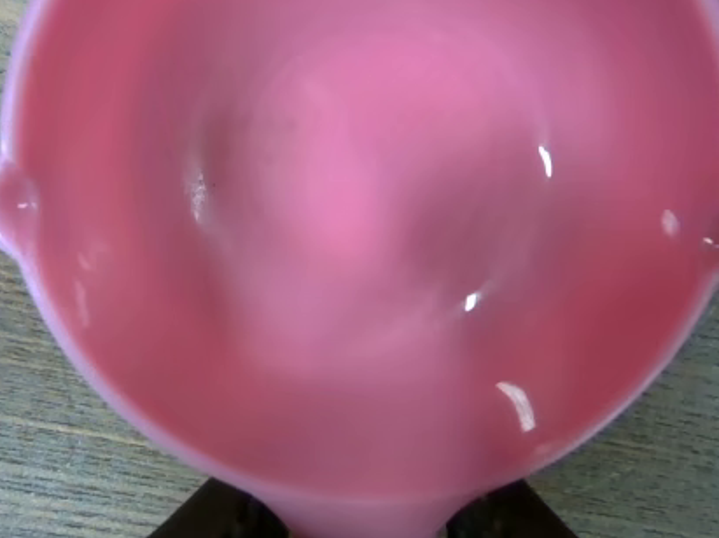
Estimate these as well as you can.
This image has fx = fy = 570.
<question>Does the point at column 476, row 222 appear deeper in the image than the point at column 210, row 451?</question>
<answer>yes</answer>
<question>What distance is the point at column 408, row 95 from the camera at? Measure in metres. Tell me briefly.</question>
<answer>About 0.087 m from the camera.</answer>
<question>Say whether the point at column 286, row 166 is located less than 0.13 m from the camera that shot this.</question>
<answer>yes</answer>
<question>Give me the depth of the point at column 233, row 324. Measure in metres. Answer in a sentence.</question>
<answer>The depth is 0.085 m.</answer>
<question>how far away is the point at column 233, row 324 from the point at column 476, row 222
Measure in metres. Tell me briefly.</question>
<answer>Estimated: 0.041 m.</answer>
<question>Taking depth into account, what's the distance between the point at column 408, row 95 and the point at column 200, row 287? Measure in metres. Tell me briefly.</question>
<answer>Best guess: 0.043 m.</answer>
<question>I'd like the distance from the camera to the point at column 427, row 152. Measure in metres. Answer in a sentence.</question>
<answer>I'd estimate 0.089 m.</answer>
